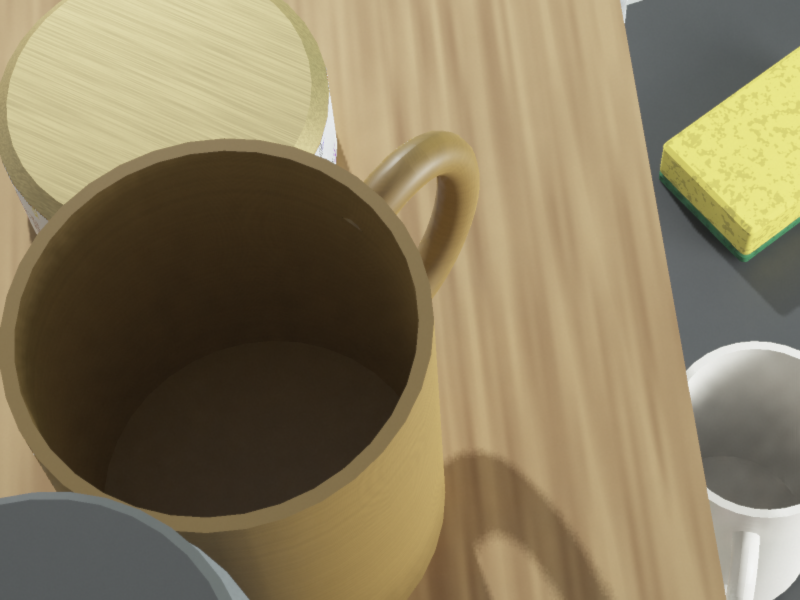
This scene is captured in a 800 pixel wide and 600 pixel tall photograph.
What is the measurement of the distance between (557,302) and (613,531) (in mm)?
63

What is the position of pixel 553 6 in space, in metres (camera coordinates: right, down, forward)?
(0.043, -0.082, 0.503)

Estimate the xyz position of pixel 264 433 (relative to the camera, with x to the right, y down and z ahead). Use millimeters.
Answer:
(-33, 33, 446)

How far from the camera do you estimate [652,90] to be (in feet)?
2.802

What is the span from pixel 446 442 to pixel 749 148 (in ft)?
1.305

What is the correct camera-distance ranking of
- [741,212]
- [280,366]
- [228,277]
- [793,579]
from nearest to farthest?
[228,277] < [280,366] < [793,579] < [741,212]

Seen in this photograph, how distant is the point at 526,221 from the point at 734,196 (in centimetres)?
34.0

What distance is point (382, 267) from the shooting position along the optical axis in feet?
1.271

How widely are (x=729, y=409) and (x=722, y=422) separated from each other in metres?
0.013

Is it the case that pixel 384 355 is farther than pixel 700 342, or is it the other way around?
pixel 700 342

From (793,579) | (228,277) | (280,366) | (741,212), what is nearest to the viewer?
(228,277)

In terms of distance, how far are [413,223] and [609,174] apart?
54 millimetres

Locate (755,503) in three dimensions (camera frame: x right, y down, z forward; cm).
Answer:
(14.8, 8.5, 75.4)

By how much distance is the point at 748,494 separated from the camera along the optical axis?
75.6cm

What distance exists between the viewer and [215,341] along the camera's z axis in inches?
17.78

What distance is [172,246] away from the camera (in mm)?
404

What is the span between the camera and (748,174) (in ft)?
2.616

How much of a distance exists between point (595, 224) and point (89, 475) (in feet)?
0.479

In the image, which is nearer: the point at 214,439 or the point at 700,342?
the point at 214,439

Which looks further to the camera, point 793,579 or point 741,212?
point 741,212

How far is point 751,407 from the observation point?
716mm

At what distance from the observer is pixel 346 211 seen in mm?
380

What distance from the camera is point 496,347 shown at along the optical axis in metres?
0.458
